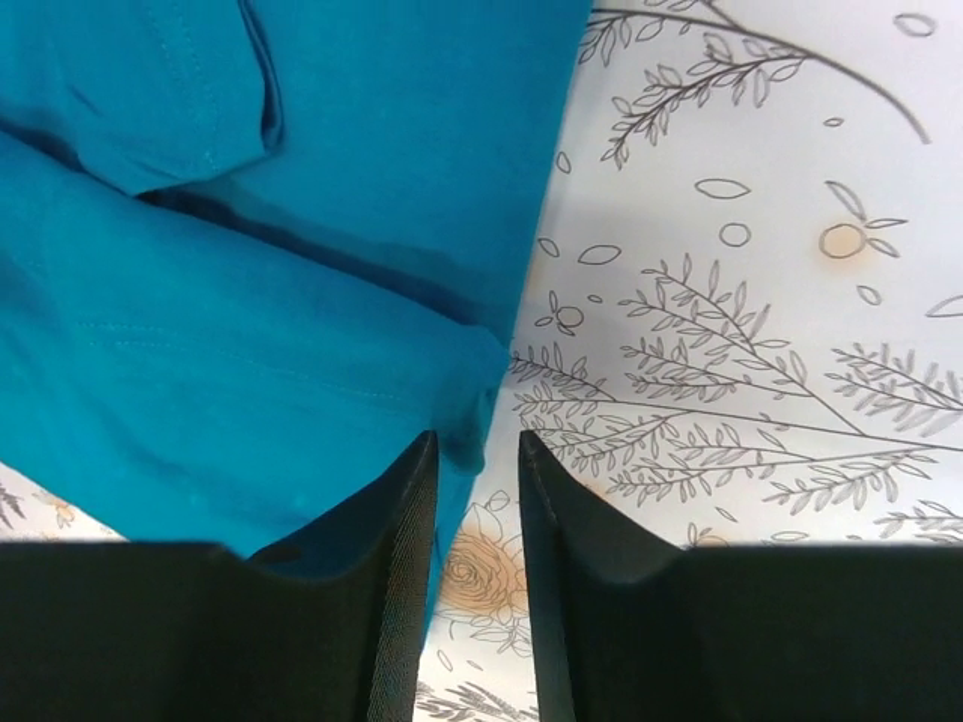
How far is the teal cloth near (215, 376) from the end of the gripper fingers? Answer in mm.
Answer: around 81 mm
